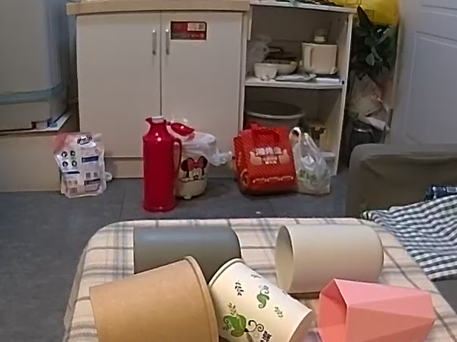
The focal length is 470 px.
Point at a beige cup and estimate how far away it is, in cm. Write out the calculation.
Pixel: (151, 317)
Opposite edges: (97, 333), (212, 305)
Apparent size = √((212 - 97)² + (333 - 305)²) = 118 px
Physical size ≈ 8.9 cm
Distance from the camera = focal length × physical size / apparent size = 470 × 8.9 / 118 = 35.4 cm
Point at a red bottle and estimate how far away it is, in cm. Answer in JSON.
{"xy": [159, 145], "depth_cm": 170.5}
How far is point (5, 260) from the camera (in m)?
1.491
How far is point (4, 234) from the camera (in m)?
1.651
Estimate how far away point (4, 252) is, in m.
1.533
